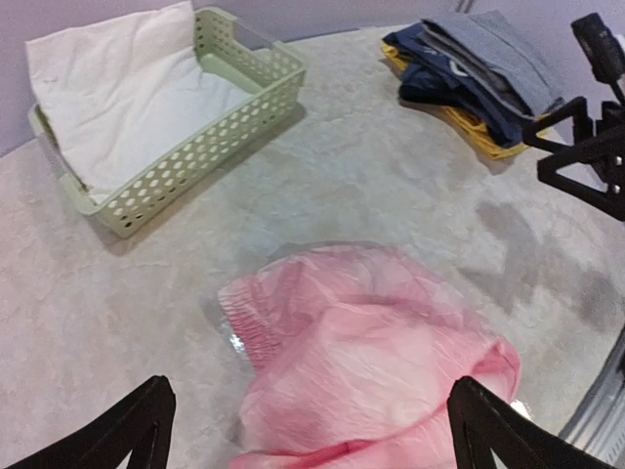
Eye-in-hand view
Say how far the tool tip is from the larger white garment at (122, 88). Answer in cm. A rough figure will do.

From the fingertips, the distance to the larger white garment at (122, 88) comes to 42cm.

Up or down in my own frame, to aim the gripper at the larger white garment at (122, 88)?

To aim directly at the larger white garment at (122, 88), the end effector must shift, in its own frame, up.

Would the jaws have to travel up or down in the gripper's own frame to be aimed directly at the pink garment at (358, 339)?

In the end effector's frame, pointing straight at the pink garment at (358, 339) requires the gripper to move down.

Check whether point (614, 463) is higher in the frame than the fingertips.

No.

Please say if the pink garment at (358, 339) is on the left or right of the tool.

The side of the gripper that the pink garment at (358, 339) is on is the right.

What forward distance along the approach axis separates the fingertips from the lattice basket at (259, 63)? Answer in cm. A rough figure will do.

The lattice basket at (259, 63) lies ahead of the gripper tips, along the gripper axis, by 40cm.

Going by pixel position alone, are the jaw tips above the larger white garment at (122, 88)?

No.

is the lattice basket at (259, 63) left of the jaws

yes

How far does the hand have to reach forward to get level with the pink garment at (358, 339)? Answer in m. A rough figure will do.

The forward offset of the pink garment at (358, 339) from the gripper's fingertips along the gripper's axis is 0.09m.

